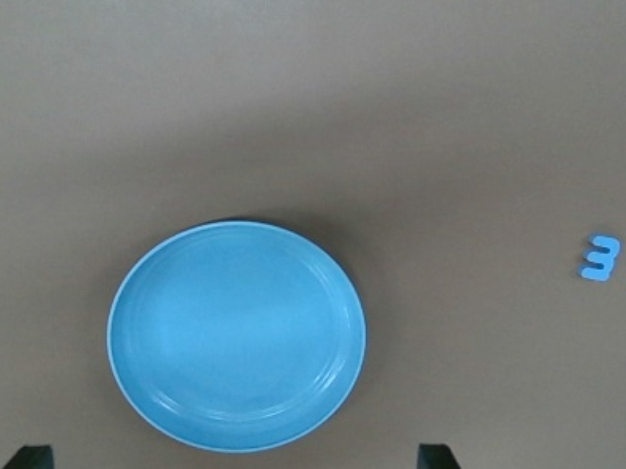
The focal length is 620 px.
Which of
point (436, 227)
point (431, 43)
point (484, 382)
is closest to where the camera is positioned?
point (431, 43)

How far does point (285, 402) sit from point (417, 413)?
0.117 metres

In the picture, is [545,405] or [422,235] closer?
[422,235]

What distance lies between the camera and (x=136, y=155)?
17.58 inches

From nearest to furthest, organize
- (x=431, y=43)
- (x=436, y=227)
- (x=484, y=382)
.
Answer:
(x=431, y=43) → (x=436, y=227) → (x=484, y=382)

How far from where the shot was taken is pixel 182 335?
485mm

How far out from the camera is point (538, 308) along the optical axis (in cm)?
52.0

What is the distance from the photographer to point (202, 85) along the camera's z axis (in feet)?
1.434

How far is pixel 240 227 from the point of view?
1.468 feet

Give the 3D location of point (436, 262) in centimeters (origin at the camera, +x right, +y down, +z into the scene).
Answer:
(9.7, 2.2, 49.8)

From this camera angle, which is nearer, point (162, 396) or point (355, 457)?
point (162, 396)

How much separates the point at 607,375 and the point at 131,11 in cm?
48.5

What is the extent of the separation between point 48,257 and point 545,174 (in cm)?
38.7

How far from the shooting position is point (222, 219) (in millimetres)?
468

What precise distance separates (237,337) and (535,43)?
315 millimetres

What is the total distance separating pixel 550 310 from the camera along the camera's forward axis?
20.52 inches

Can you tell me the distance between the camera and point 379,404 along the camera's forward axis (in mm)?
531

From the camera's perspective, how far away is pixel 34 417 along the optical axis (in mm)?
500

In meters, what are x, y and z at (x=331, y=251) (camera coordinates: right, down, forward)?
(0.014, 0.013, 0.485)

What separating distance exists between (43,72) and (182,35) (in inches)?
3.99

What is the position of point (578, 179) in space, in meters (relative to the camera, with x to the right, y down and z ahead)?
(0.205, -0.043, 0.490)

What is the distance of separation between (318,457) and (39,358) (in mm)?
250

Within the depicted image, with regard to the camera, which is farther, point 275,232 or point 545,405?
point 545,405
